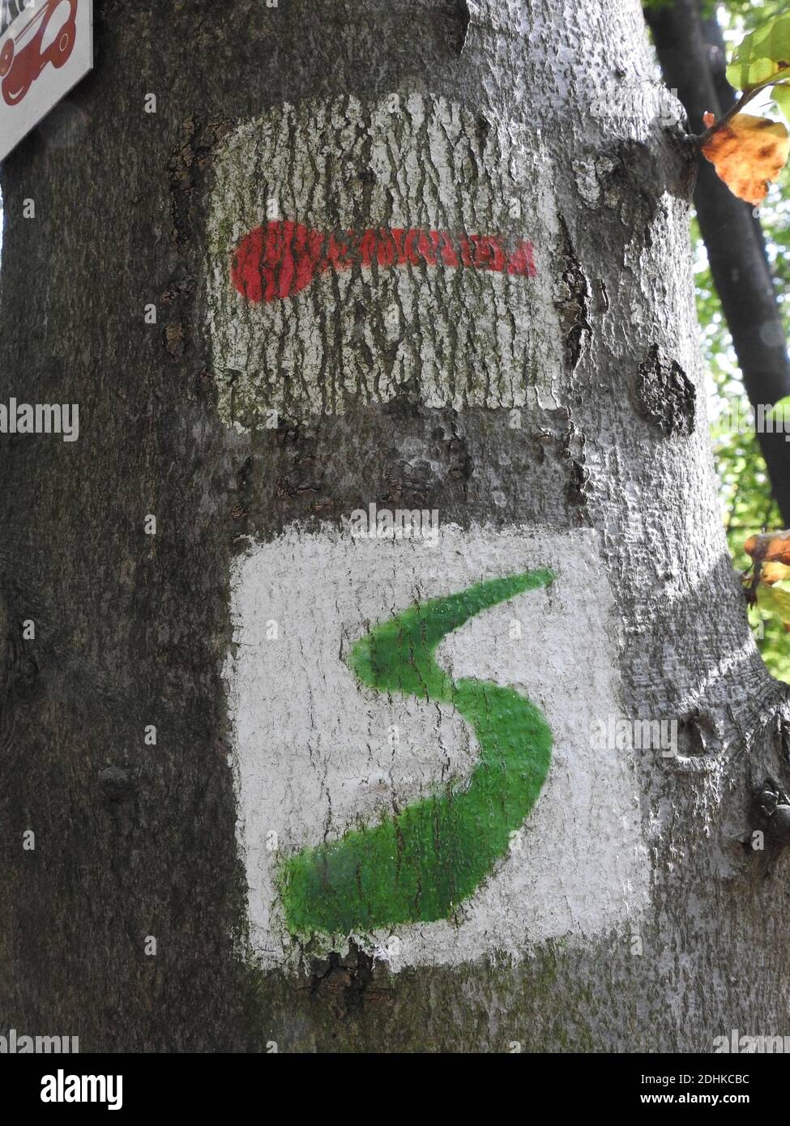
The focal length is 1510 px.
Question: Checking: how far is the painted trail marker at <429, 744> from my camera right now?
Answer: 38.1 cm

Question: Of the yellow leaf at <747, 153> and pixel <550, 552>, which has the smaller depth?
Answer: pixel <550, 552>

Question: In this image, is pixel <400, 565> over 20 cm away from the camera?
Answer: yep

